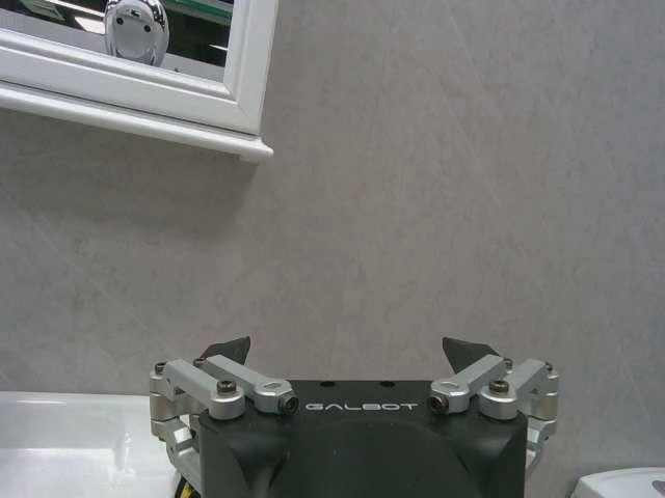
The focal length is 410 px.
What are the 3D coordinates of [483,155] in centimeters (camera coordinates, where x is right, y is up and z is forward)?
(25.5, 15.8, 64.9)

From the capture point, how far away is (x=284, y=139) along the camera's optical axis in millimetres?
567

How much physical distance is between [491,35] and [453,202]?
0.266m

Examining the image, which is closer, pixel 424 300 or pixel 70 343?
pixel 70 343

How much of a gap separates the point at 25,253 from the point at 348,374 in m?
0.486

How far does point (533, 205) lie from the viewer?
0.688m

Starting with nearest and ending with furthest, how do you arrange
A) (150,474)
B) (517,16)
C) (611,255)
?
(150,474) → (517,16) → (611,255)

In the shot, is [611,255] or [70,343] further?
[611,255]

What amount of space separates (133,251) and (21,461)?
0.289 meters

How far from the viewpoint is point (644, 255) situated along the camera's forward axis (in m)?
0.768

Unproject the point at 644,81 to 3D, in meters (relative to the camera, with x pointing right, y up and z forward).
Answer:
(0.567, 0.304, 0.703)

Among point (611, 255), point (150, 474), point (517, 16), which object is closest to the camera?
point (150, 474)

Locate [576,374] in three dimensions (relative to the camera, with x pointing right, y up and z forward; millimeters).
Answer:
(488, -241, 774)

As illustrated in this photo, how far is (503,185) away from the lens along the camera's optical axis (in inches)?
26.25

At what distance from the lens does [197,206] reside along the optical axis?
54.9 cm

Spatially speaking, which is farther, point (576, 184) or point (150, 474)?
point (576, 184)

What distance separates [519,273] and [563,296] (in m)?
0.114

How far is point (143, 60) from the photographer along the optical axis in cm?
44.9

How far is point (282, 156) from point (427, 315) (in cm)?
35.1

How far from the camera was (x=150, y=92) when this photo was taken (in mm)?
416

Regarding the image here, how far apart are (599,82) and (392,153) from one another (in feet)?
1.321

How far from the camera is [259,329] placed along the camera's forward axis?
1.972ft

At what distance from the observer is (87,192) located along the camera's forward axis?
0.509 metres
